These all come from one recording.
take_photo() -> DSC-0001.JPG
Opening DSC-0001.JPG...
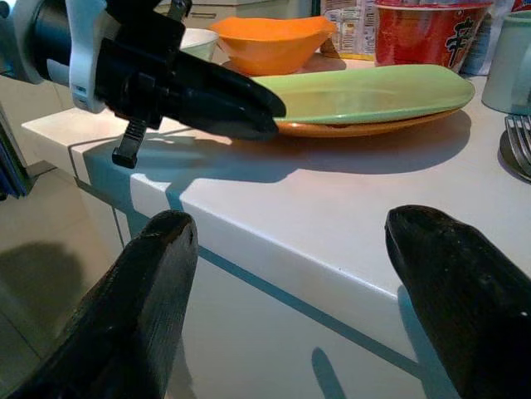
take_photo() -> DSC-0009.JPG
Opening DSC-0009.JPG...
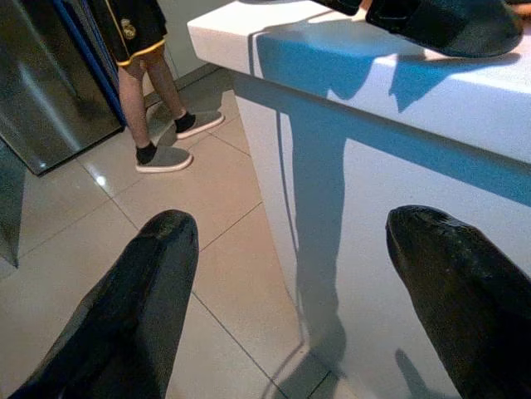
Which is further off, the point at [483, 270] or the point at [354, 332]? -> point at [354, 332]
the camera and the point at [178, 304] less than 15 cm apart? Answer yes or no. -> yes
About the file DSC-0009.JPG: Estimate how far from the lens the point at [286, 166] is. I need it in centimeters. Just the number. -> 38.7
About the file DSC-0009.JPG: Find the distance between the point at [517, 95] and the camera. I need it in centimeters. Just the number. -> 15.4
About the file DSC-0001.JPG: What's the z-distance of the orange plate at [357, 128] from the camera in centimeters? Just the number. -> 22.2
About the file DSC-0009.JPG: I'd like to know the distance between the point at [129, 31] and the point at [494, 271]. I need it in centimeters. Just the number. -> 125.0
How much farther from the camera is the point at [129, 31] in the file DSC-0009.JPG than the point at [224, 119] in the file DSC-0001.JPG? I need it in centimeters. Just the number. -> 89.3
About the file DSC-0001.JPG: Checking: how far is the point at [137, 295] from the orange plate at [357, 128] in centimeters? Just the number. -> 19.4
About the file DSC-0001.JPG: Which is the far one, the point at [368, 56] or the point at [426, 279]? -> point at [368, 56]
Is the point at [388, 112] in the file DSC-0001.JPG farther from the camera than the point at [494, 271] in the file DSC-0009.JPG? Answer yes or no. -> yes
